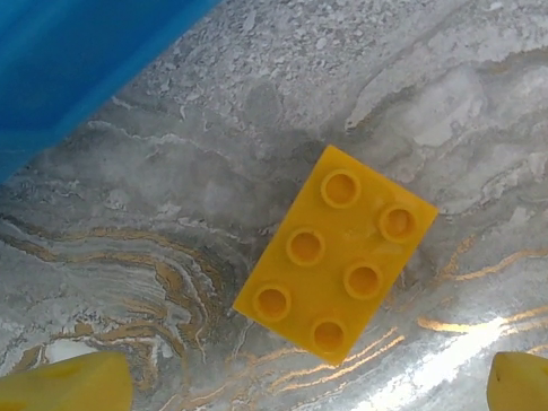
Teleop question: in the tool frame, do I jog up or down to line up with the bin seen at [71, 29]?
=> The gripper should go up.
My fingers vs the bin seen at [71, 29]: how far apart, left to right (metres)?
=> Probably 0.042 metres to the left.
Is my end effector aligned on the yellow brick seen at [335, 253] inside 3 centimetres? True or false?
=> true
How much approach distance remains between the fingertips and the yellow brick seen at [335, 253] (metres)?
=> Approximately 0.024 metres.
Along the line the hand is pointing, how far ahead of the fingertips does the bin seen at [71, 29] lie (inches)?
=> Still 0.6 inches.
